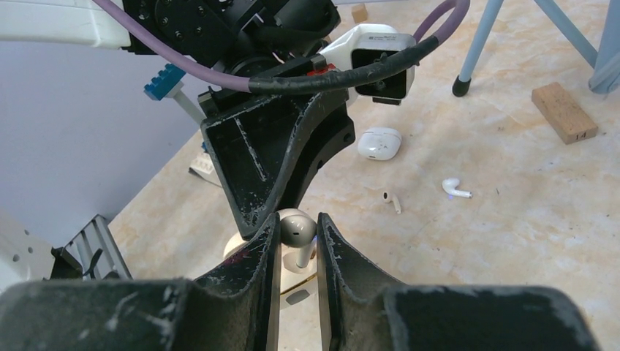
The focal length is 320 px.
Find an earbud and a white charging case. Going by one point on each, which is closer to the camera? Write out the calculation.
Earbud: at (450, 183), depth ≈ 33.5 cm
White charging case: at (379, 140), depth ≈ 39.7 cm
Compare the depths: 33.5 < 39.7
Answer: earbud
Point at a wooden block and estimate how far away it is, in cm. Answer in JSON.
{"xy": [575, 128], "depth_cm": 30.3}
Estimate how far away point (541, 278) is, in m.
0.26
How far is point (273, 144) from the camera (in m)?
0.20
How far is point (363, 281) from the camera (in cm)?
7.5
